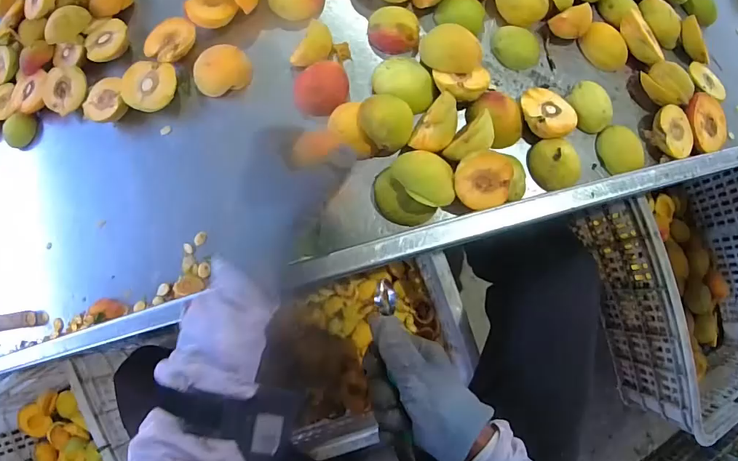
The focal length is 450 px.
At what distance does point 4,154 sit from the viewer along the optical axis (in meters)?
0.470

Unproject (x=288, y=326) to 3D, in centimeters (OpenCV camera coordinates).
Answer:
(-11.8, 14.1, 63.9)

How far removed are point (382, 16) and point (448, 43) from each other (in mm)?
78

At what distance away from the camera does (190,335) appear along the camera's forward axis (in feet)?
0.983

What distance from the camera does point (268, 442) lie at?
29.5 centimetres

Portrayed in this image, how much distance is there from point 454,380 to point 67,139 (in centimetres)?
51.9

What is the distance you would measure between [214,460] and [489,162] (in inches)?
12.89

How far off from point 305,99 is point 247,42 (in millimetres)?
123

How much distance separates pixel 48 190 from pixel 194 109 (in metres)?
0.223

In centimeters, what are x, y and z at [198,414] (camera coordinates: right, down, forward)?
(-11.8, 12.8, 27.7)

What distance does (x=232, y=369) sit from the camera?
29.4 centimetres

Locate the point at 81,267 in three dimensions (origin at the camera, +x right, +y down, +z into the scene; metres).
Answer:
(-0.329, 0.033, 0.437)

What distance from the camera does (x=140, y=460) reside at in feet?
0.821

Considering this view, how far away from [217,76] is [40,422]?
30.87 inches

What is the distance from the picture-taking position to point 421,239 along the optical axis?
0.381 metres

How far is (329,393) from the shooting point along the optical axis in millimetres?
631

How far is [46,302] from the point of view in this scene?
1.404 feet

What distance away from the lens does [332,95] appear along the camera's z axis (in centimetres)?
43.1
